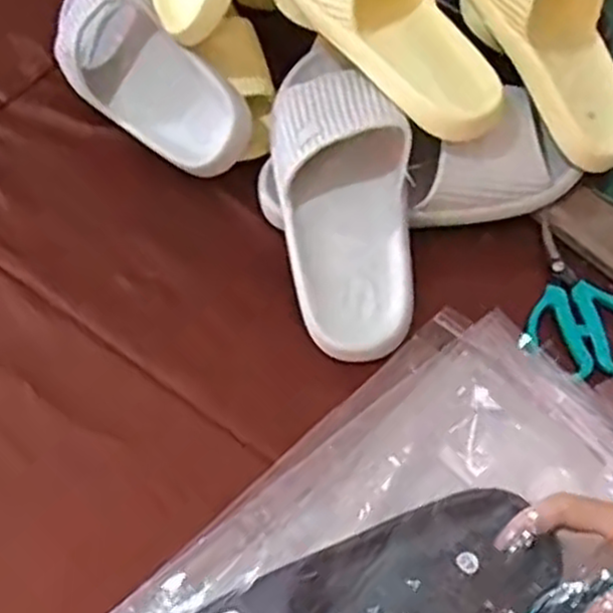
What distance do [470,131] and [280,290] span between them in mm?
193

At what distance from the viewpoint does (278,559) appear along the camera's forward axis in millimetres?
509

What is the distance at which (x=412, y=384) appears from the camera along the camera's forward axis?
0.576 m

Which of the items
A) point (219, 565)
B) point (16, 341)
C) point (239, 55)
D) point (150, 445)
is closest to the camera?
point (219, 565)

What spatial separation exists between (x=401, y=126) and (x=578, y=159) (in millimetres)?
154

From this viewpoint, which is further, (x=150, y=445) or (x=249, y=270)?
(x=249, y=270)

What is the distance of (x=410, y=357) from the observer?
1.962 ft

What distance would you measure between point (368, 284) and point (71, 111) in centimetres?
34.5

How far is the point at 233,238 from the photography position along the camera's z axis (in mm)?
683

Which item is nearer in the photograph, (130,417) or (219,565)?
(219,565)

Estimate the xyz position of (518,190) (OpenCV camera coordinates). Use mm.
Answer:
(171, -94, 649)

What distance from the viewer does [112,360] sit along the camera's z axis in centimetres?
63.1

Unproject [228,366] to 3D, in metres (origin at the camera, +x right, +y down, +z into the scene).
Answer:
(-0.060, 0.047, 0.623)

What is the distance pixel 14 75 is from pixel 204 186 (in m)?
0.268

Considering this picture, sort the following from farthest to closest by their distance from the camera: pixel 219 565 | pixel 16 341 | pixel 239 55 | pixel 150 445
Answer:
pixel 239 55 > pixel 16 341 > pixel 150 445 > pixel 219 565

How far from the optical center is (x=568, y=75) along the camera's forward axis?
0.650 metres

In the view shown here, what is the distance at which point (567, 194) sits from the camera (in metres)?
0.666

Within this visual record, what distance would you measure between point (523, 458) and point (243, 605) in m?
0.222

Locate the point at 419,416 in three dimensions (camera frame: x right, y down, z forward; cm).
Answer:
(8.0, 7.8, 56.0)

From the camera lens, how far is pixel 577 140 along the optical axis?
0.652 metres

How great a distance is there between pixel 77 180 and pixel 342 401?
12.75 inches

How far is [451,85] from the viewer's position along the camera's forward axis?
62.0 cm
